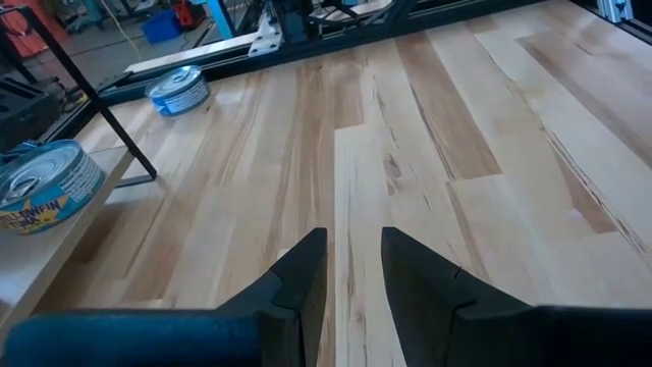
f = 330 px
Q: Can you tell how far point <512, 234> is from the camera (mm)? Roughly is fine.
A: 214
Q: Using depth, how far is point <348, 238> from point <225, 168> (mm)? Roughly is fine.
A: 170
Q: From where this photo was taken, how far away is point <365, 281> (mm)? Roughly is fine.
A: 216
Q: Who is nearer to the camera, point <340, 72> or point <348, 238>?
A: point <348, 238>
Q: distance from camera to point <224, 56> (mm)? Roughly is fine.
A: 557
Q: Okay, how far behind point <546, 209> does point <225, 168> sit (mm)? Roughly is fine.
A: 126
Q: Between point <512, 234> and point <365, 281>, how far is it (mm)? Roughly is fine.
A: 101
Q: Please give distance of point <224, 56> from point <546, 209>. (in mm) Roughly is fine.
A: 522
